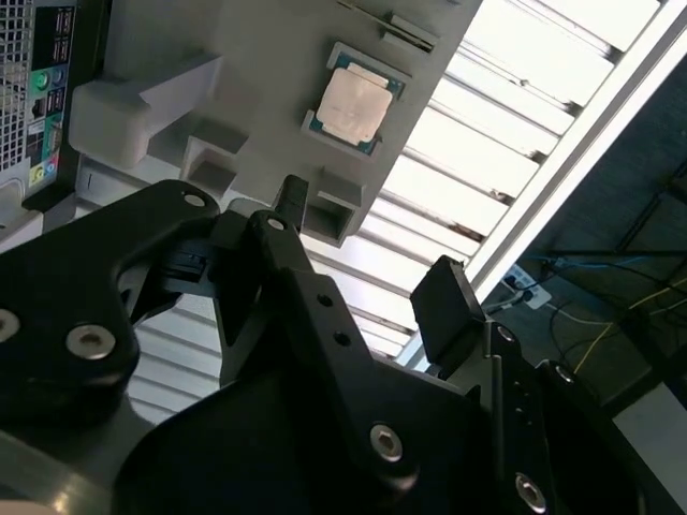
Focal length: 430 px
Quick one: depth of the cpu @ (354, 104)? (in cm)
28.7 centimetres

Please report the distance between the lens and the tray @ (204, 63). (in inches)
10.4 inches

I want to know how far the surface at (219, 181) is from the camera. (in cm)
31.4 centimetres

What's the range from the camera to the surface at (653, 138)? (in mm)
1092 millimetres

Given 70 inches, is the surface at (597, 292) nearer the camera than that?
yes

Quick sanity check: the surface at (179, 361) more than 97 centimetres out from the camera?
no

